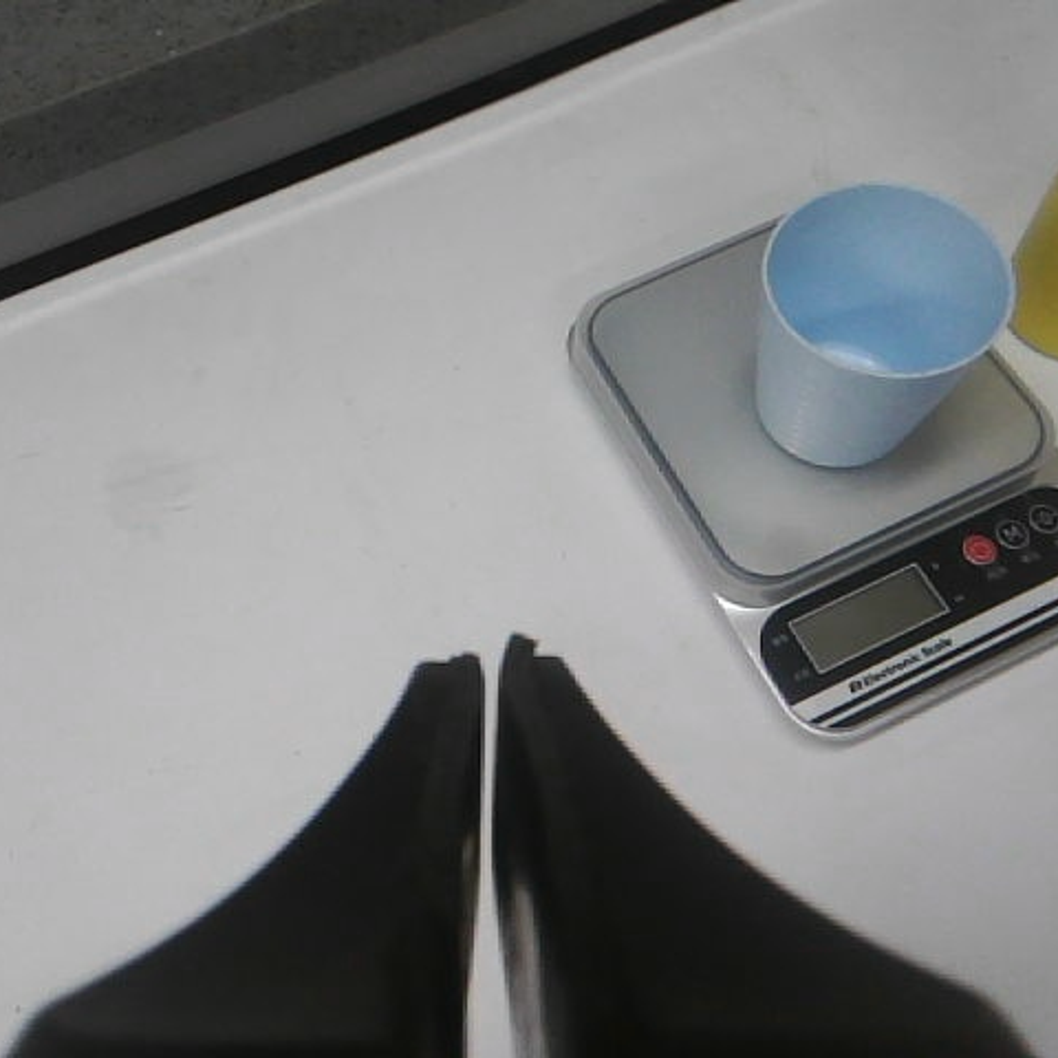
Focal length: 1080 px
[request] Which way should the camera turn, left or right, for the cup to still be visible after whatever is at the centre of the current view has left the frame?
[reply] right
[request] Suppose the left side of the image were blacked out. Would the cup be hidden?
[reply] no
